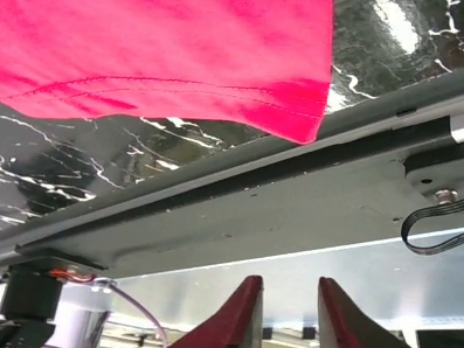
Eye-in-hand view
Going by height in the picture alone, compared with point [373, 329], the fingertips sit higher.
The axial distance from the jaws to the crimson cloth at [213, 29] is 8.8cm.
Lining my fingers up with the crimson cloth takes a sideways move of 2.9cm left.
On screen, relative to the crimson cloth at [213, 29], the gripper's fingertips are lower.
